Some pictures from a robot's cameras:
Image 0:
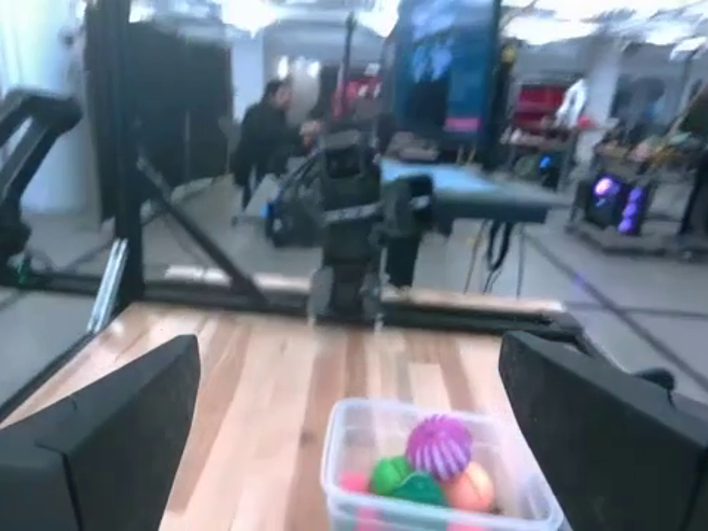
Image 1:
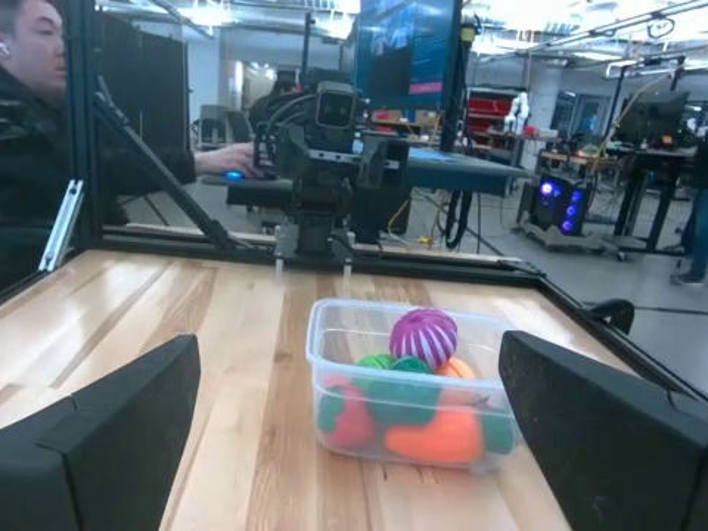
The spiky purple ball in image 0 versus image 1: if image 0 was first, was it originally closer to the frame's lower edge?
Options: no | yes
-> yes
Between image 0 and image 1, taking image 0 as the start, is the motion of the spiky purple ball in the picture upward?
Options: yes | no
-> yes
